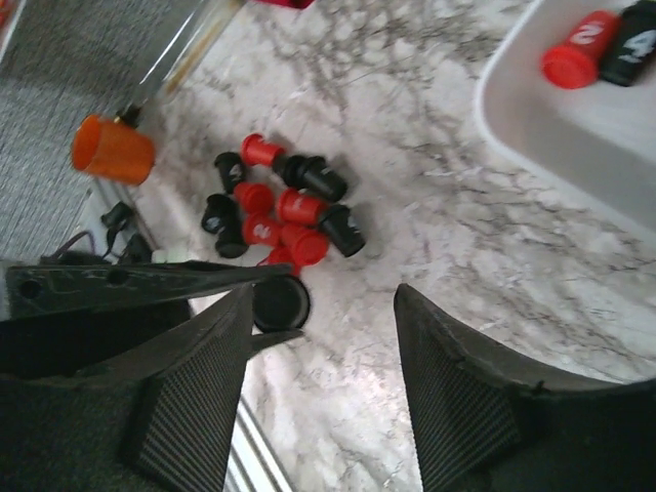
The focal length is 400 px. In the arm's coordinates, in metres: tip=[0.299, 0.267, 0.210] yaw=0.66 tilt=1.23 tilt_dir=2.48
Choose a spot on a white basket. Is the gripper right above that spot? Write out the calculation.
White basket: at (586, 138)
Going straight down, the gripper lands at: (470, 328)
Error right in the image ≈ 0.094 m
Error up in the image ≈ 0.124 m
Image right, in the arm's axes = (cos(yaw), sin(yaw)) = (cos(0.66), sin(0.66)) = (0.790, 0.613)
Image up, in the arm's axes = (-sin(yaw), cos(yaw)) = (-0.613, 0.790)
Move = error right × image right + error up × image up = 0.094 × (0.790, 0.613) + 0.124 × (-0.613, 0.790) = (-0.002, 0.156) m
Goal = tip + move = (0.299, 0.267) + (-0.002, 0.156) = (0.297, 0.423) m
Length of the move = √((-0.002)² + 0.156²) = 0.156 m
Lined up (within 0.02 m)? 0.156 ≥ 0.02, so no
